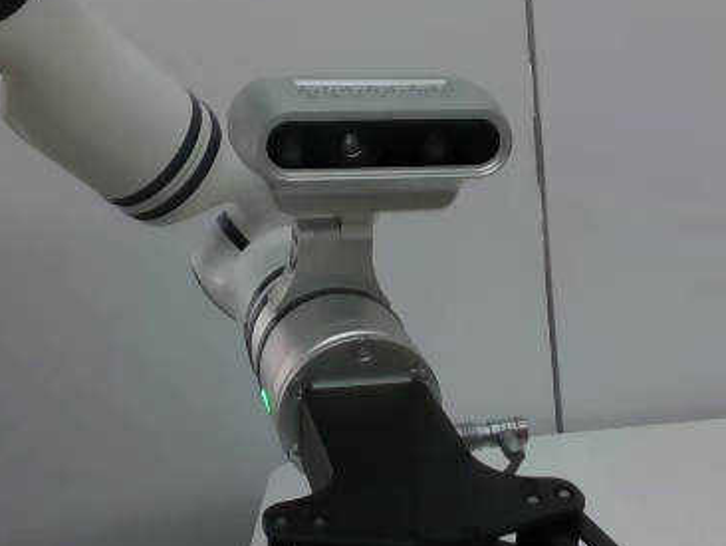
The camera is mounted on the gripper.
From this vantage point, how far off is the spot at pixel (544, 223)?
I'd estimate 810mm.
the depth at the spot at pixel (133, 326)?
Its depth is about 823mm.
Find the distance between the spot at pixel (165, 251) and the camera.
813mm or so.
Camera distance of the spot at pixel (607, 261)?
Around 816mm.
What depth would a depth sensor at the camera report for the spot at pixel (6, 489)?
842mm from the camera.
